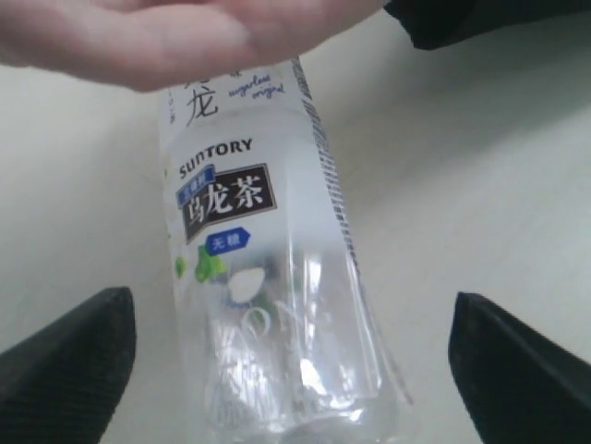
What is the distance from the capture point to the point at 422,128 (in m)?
0.228

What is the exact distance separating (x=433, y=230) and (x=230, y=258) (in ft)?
0.357

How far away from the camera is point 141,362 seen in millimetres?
173

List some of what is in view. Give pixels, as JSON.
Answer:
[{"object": "clear bottle", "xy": [267, 304]}]

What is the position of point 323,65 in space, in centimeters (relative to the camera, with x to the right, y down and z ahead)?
(1.6, -7.3, 24.6)

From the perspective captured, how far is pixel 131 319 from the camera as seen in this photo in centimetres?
11.7

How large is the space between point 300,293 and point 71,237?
121 mm

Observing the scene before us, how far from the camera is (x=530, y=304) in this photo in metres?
0.188

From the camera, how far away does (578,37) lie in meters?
0.261

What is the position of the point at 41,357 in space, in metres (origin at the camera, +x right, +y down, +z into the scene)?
(-0.044, 0.027, 0.080)

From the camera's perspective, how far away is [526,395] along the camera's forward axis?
0.086m

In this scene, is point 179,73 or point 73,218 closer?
point 179,73

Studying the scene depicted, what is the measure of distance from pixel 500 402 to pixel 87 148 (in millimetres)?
197

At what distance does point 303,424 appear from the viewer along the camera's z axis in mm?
111

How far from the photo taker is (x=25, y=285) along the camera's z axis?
7.29 inches

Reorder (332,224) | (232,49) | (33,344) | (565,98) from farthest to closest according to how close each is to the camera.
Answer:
(565,98) → (332,224) → (232,49) → (33,344)

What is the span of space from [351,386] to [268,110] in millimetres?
88

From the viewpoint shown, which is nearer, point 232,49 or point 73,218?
point 232,49
